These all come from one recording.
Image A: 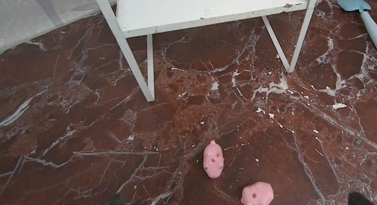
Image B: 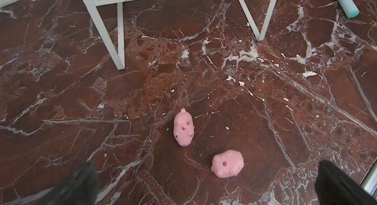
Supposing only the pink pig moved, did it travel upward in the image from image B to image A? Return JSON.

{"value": "no"}

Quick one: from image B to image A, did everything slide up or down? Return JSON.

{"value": "down"}

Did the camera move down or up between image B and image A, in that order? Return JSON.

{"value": "up"}

